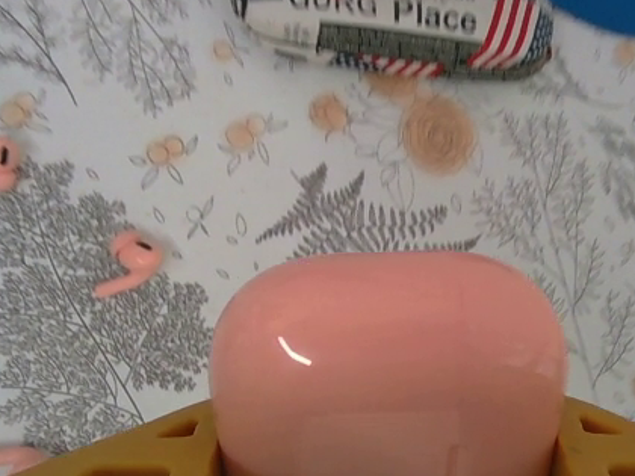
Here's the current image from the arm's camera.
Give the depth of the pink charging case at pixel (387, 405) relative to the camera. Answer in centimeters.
6.9 centimeters

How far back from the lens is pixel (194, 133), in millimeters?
279 millimeters

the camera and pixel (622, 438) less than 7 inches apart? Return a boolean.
true

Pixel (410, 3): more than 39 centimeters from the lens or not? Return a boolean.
false

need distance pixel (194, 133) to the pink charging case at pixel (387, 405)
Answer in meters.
0.230 meters

